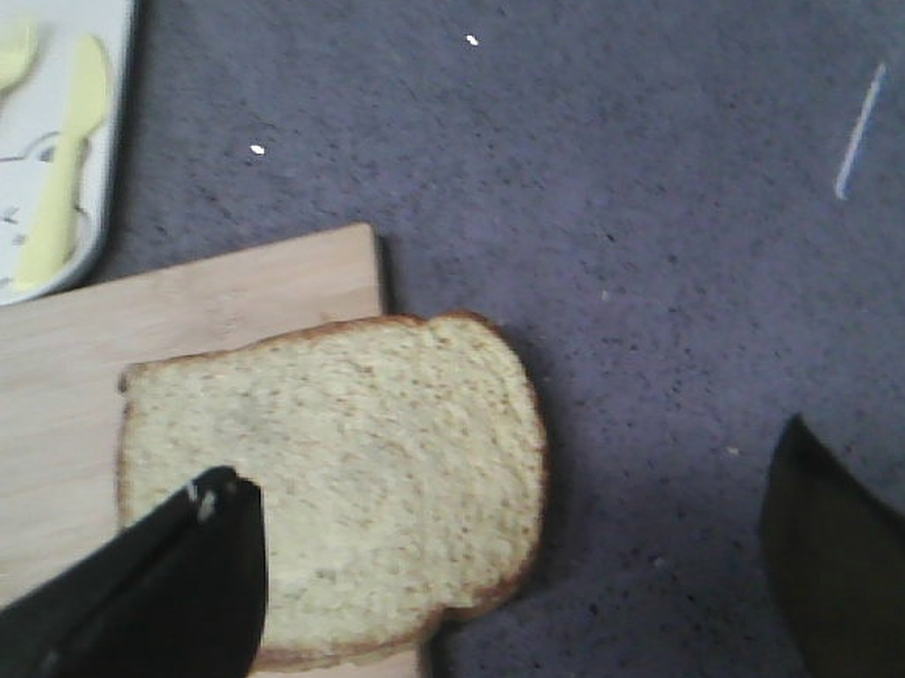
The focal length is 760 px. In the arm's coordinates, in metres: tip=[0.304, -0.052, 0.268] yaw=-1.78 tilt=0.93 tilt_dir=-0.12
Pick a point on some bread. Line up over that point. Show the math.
Bread: at (388, 433)
Spot straight below the gripper: (574, 662)
Gap right in the picture: about -0.055 m
Gap up in the picture: about 0.067 m
Picture right, in the arm's axes = (cos(yaw), sin(yaw)) = (cos(-1.78), sin(-1.78)) = (-0.208, -0.978)
Picture up, in the arm's axes = (-sin(yaw), cos(yaw)) = (0.978, -0.208)
Move = gap right * picture right + gap up * picture up = -0.055 * (-0.208, -0.978) + 0.067 * (0.978, -0.208) = (0.077, 0.040) m
Goal = tip + move = (0.304, -0.052) + (0.077, 0.040) = (0.381, -0.012) m
Distance to move = sqrt(0.077^2 + 0.040^2) = 0.087 m
Lined up to begin with (within 0.02 m)? 0.087 >= 0.02, so no
